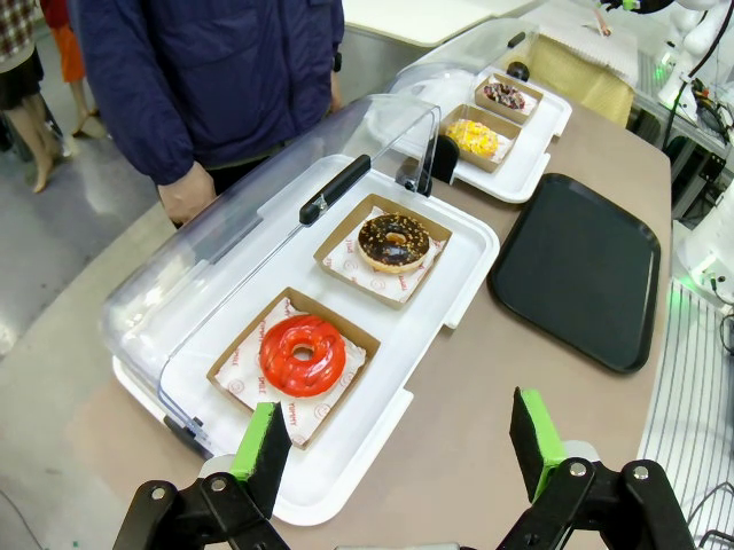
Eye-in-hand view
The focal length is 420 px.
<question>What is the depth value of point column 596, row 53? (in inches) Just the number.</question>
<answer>53.0</answer>
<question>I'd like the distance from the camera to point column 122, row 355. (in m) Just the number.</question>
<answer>0.283</answer>
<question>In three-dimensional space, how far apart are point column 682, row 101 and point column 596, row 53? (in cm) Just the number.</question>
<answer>41.8</answer>
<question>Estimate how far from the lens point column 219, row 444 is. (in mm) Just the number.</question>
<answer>378</answer>
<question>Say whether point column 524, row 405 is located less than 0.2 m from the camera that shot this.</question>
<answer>yes</answer>
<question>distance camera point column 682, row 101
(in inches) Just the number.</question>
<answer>44.5</answer>
